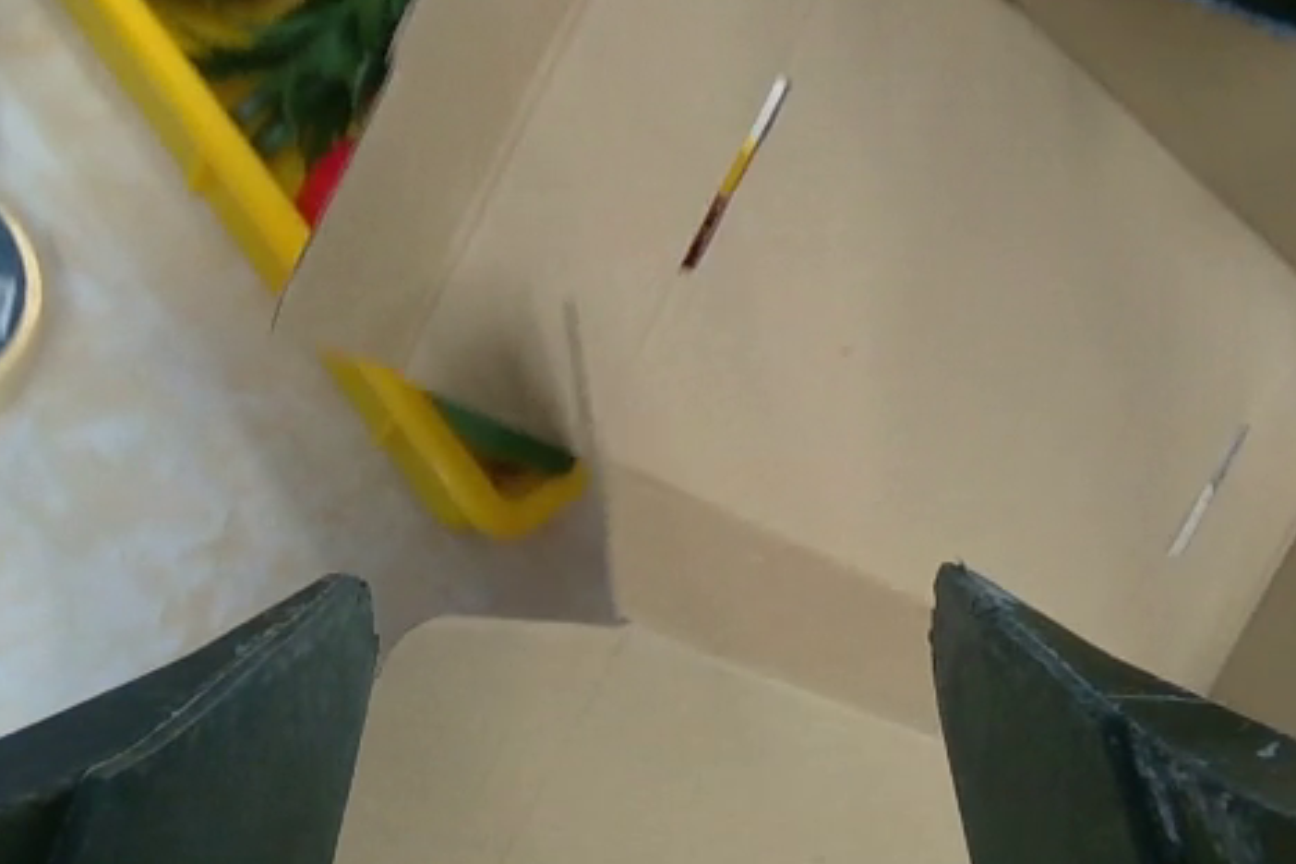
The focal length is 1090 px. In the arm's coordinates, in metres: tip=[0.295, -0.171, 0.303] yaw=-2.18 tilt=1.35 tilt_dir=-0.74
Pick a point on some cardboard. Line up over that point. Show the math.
Cardboard: pixel (1084, 297)
Spot straight below the gripper: (235, 819)
Error right in the picture ≈ 0.211 m
Error up in the picture ≈ 0.162 m
Picture right, in the arm's axes = (cos(yaw), sin(yaw)) = (cos(-2.18), sin(-2.18)) = (-0.572, -0.820)
Picture up, in the arm's axes = (-sin(yaw), cos(yaw)) = (0.820, -0.572)
Move = error right * picture right + error up * picture up = 0.211 * (-0.572, -0.820) + 0.162 * (0.820, -0.572) = (0.012, -0.266) m
New position = tip + move = (0.295, -0.171) + (0.012, -0.266) = (0.307, -0.437) m
Distance to move = sqrt(0.012^2 + (-0.266)^2) = 0.266 m
Already lined up (within 0.02 m)? 0.266 >= 0.02, so no
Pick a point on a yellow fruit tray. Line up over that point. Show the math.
Yellow fruit tray: pixel (480, 499)
Spot straight below the gripper: (235, 819)
Error right in the picture ≈ 0.057 m
Error up in the picture ≈ 0.109 m
Picture right, in the arm's axes = (cos(yaw), sin(yaw)) = (cos(-2.18), sin(-2.18)) = (-0.572, -0.820)
Picture up, in the arm's axes = (-sin(yaw), cos(yaw)) = (0.820, -0.572)
Move = error right * picture right + error up * picture up = 0.057 * (-0.572, -0.820) + 0.109 * (0.820, -0.572) = (0.057, -0.109) m
New position = tip + move = (0.295, -0.171) + (0.057, -0.109) = (0.352, -0.280) m
Distance to move = sqrt(0.057^2 + (-0.109)^2) = 0.123 m
Already lined up (within 0.02 m)? 0.123 >= 0.02, so no
